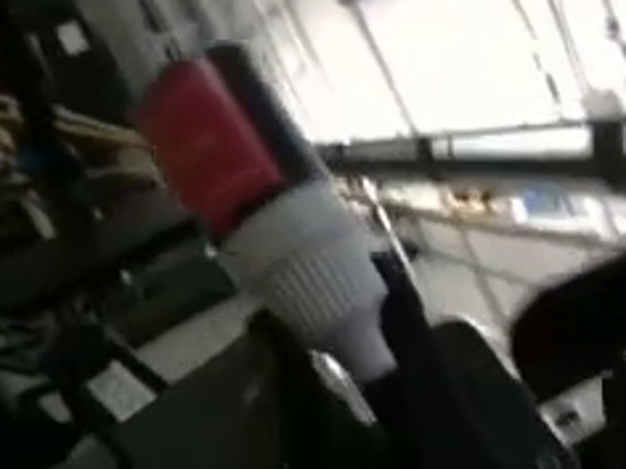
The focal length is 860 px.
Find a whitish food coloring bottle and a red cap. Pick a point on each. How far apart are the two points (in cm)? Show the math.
Whitish food coloring bottle: at (311, 284), depth ≈ 10.9 cm
Red cap: at (216, 141), depth ≈ 10.9 cm
Difference across the image ≈ 2.2 cm
Depth difference = 10.9 − 10.9 = 0.0 cm
Total distance = √(difference across the image² + depth difference²) = √(2.2² + 0.0²) = 2.2 cm
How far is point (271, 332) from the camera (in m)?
0.110
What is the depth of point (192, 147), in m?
0.110
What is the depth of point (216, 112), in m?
0.110
